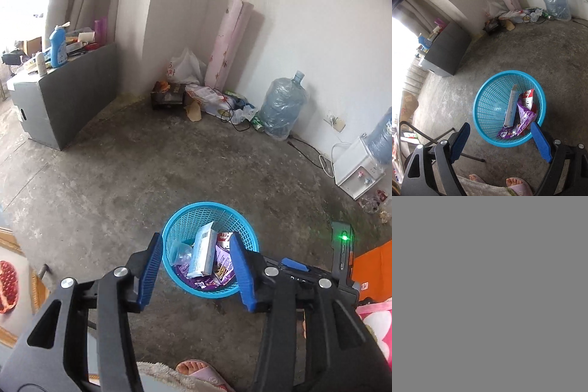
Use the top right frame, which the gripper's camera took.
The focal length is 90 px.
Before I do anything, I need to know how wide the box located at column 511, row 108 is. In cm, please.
Probably around 3.2 centimetres.
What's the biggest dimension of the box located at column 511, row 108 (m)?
I'd guess 0.159 metres.
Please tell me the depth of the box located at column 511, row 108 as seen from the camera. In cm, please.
31.4 centimetres.
